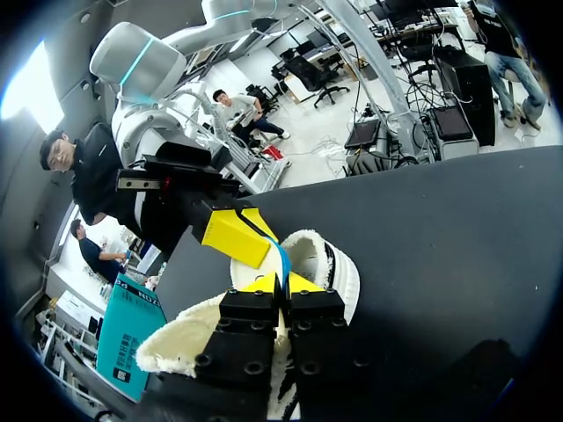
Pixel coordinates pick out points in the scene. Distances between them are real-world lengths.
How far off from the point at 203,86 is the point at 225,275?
1370 millimetres

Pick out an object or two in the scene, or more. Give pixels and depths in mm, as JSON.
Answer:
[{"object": "fleece collar", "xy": [339, 268], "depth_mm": 126}, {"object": "insole", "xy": [280, 257], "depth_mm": 118}]

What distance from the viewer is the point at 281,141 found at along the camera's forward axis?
2758 mm

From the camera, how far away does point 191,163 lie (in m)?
0.152

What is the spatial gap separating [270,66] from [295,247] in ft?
21.018

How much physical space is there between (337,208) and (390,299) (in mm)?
122

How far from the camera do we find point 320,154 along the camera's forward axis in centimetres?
183.7

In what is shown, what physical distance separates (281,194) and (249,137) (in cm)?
231.9

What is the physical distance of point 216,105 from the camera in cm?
143.6

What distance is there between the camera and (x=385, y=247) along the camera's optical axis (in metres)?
0.146

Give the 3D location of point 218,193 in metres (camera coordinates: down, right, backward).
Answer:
(-0.012, -0.057, -0.158)

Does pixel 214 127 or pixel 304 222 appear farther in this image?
pixel 214 127

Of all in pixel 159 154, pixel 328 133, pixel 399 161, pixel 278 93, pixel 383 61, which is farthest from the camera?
pixel 278 93

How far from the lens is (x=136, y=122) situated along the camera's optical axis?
152 millimetres

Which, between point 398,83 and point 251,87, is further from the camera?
point 251,87

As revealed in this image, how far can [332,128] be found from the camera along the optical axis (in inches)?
79.16

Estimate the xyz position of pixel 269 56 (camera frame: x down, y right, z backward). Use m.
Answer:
(-4.843, -0.436, -4.549)

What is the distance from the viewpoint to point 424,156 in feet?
2.618
